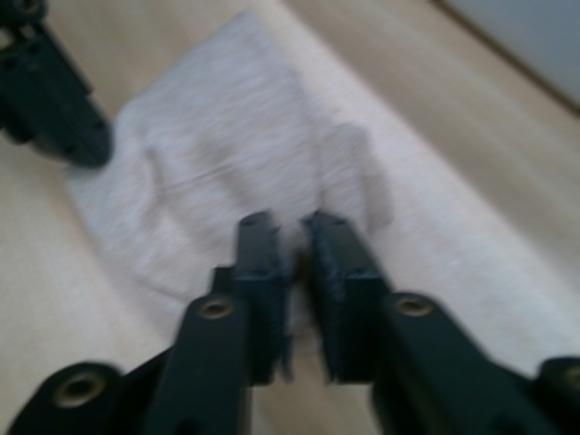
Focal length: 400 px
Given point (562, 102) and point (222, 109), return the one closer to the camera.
Point (222, 109).
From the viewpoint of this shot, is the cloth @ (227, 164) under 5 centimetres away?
No.
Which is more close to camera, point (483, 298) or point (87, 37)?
Point (483, 298).
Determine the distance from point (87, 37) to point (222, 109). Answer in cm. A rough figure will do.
10 centimetres.
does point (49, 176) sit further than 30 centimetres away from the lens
No.
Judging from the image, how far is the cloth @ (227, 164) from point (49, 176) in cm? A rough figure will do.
8 centimetres.
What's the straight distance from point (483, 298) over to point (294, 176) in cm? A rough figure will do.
7 centimetres.
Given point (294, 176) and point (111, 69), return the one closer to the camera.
Point (294, 176).
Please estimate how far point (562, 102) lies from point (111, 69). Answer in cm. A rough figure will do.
17 centimetres.
